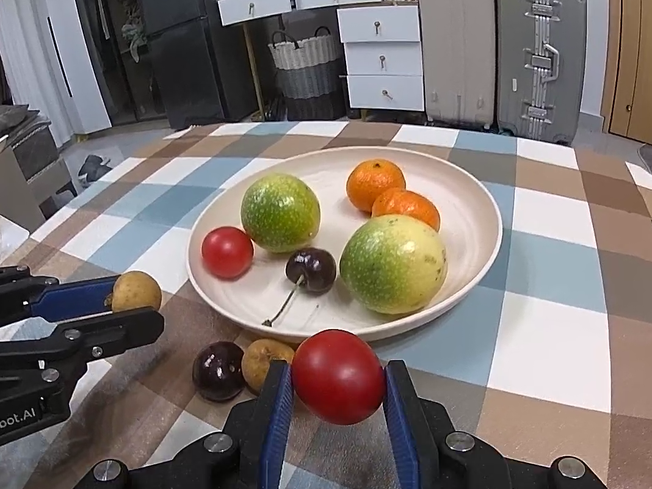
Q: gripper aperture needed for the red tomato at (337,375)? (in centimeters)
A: 3.2
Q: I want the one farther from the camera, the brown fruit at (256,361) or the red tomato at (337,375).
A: brown fruit
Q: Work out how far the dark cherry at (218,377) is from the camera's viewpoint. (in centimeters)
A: 15.8
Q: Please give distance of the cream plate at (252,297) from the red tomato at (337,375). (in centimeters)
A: 11.7
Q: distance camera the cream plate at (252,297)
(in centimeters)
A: 21.5
